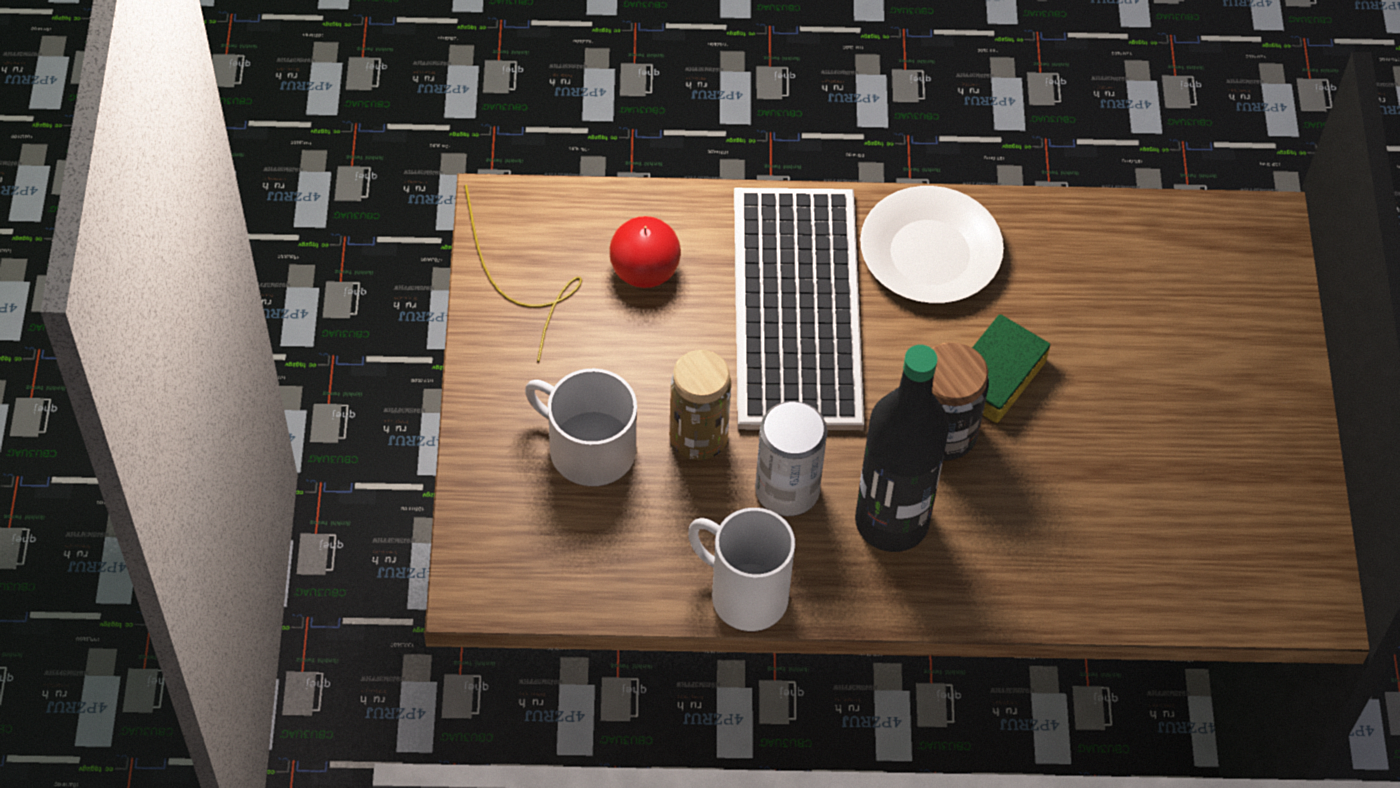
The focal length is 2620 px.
Operator: the jar at x=700, y=405 how wide
Give it in cm. Round it. Don't use digits.
Robot: Six centimetres
Operator: Find the true width of the can. Give it in cm. Round it. Don't use digits.
Robot: Six centimetres
Operator: What distance is the can from the camera at, in cm? Round it. Don't use digits.
Robot: Two hundred fifty-five centimetres
